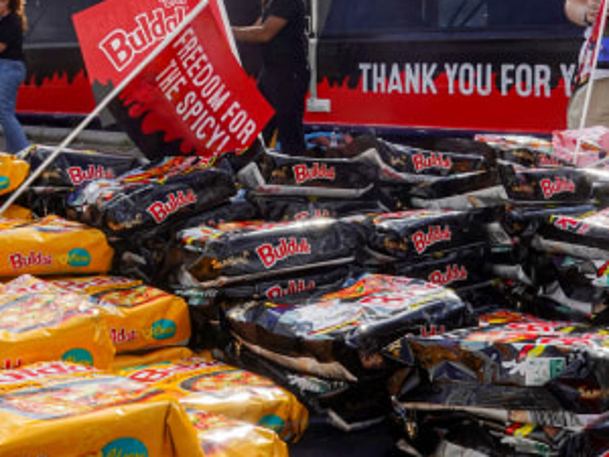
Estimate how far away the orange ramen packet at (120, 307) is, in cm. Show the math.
Edge pixels: (47, 280), (189, 340)
True span ~ 25.7 cm
Apparent span = sqrt((189 - 47)**2 + (340 - 280)**2) = 154 px
Focal length ~ 1000 px
Distance = focal length * true span / apparent span = 1000 * 25.7 / 154 = 166.9 cm
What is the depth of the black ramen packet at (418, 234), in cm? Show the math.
Edge pixels: (366, 238), (484, 231)
True span ~ 22.1 cm
Apparent span = sqrt((484 - 366)**2 + (238 - 231)**2) = 118 px
Distance = focal length * true span / apparent span = 1000 * 22.1 / 118 = 187.3 cm
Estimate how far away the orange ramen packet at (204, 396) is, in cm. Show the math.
Edge pixels: (115, 369), (304, 430)
True span ~ 28.2 cm
Apparent span = sqrt((304 - 115)**2 + (430 - 369)**2) = 199 px
Distance = focal length * true span / apparent span = 1000 * 28.2 / 199 = 141.7 cm
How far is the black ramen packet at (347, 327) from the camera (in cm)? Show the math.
Edge pixels: (235, 346), (455, 293)
True span ~ 34.0 cm
Apparent span = sqrt((455 - 235)**2 + (346 - 293)**2) = 226 px
Distance = focal length * true span / apparent span = 1000 * 34.0 / 226 = 150.4 cm
